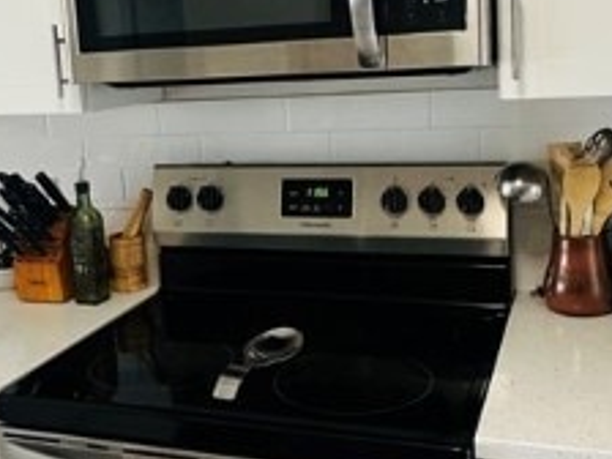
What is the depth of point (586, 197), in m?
1.59
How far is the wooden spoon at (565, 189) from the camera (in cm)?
165.5
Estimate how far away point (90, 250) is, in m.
1.89
